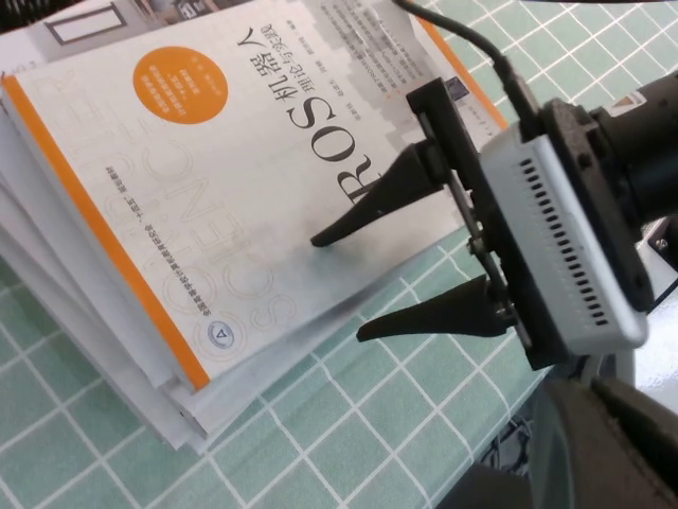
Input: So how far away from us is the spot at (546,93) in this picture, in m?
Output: 0.606
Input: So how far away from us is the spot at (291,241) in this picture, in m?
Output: 0.345
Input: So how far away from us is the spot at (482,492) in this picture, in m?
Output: 0.453
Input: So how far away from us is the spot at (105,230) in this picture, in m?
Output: 0.316
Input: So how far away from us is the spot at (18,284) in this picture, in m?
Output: 0.418
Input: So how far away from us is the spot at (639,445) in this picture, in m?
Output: 0.093
